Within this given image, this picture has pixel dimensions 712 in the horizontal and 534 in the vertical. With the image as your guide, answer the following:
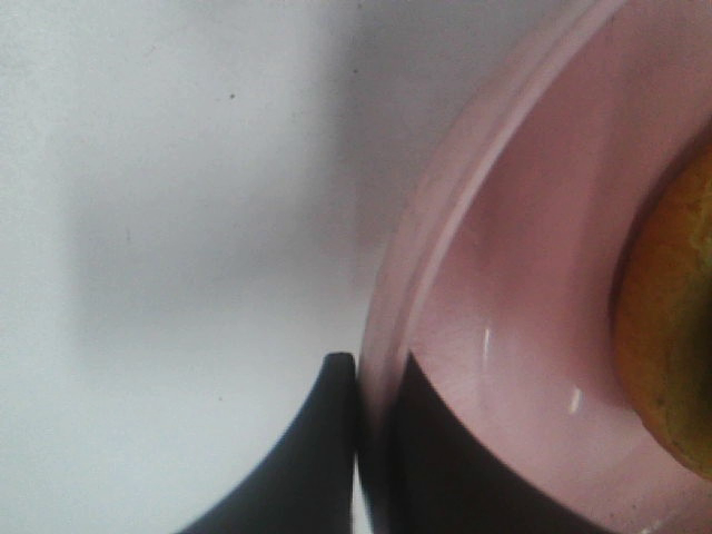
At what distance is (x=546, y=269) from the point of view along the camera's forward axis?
5.42 inches

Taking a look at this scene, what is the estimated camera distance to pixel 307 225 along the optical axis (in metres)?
0.151

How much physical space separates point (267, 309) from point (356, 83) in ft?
0.217

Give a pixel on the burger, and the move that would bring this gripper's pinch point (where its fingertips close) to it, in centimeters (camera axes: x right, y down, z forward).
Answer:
[673,335], offset (7.5, -1.0, 1.3)

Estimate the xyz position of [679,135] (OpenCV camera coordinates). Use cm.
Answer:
(7.9, -2.7, 13.7)

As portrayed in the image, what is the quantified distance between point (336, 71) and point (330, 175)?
0.086 ft

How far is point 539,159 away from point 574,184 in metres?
0.014

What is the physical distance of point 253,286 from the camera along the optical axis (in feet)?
0.504

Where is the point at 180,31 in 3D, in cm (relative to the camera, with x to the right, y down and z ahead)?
(-4.0, -4.8, 12.6)

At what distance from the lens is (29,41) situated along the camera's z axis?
0.122 metres

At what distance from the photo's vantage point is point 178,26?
12.6 centimetres

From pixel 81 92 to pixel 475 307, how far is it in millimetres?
103

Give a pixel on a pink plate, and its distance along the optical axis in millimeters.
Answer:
(523,279), 136 millimeters

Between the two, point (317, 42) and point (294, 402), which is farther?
point (294, 402)

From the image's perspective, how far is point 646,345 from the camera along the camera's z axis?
0.138m

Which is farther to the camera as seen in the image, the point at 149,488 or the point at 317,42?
the point at 149,488

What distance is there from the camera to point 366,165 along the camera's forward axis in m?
0.149

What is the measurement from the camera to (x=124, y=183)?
0.444 ft

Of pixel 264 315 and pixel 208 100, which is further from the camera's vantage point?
pixel 264 315
